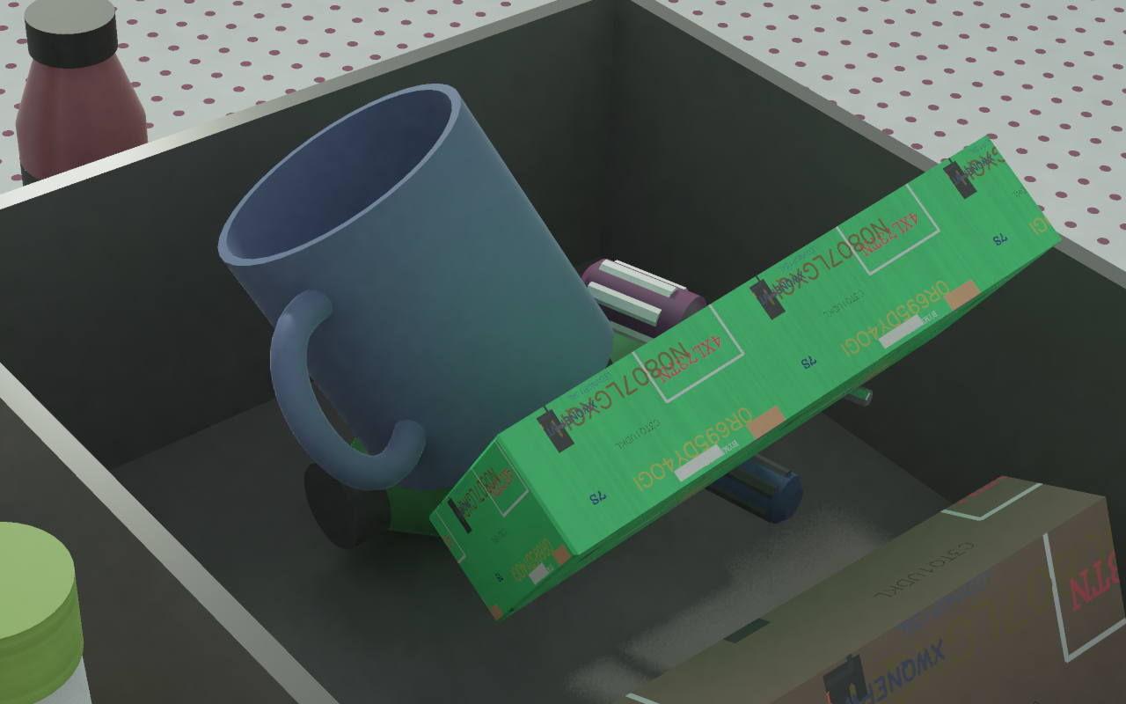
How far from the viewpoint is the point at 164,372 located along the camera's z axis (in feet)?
2.41

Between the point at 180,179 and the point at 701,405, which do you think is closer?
the point at 701,405

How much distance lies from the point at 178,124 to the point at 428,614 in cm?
192.2

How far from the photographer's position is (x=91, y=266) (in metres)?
0.69

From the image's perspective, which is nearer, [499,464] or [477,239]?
[499,464]

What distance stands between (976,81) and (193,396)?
2084 millimetres

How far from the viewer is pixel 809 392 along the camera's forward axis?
556 mm

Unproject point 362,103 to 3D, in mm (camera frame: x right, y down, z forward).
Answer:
(-68, -85, 735)

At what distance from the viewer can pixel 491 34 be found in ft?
2.49

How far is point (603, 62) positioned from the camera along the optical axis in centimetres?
80.5

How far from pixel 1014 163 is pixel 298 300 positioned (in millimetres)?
2052

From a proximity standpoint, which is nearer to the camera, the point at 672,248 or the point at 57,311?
the point at 57,311

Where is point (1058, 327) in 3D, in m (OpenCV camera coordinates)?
(0.155, -0.008, 0.676)

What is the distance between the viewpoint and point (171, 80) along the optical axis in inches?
103.07

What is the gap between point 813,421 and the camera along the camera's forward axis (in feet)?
2.56

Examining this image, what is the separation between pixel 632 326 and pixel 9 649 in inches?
13.43

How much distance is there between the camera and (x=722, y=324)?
1.822 ft
